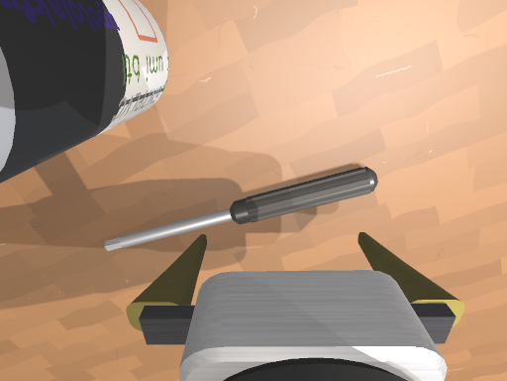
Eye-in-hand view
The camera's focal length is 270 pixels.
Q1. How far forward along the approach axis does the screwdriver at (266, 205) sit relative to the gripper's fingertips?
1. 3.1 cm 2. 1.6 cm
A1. 2

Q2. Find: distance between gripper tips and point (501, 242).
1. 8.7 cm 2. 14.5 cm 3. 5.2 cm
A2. 2

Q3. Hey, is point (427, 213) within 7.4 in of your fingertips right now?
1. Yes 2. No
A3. 1

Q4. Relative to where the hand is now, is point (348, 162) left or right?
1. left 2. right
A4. 2

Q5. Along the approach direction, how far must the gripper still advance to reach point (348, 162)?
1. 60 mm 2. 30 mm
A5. 2

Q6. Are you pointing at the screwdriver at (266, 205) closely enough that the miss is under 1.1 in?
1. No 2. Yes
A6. 2

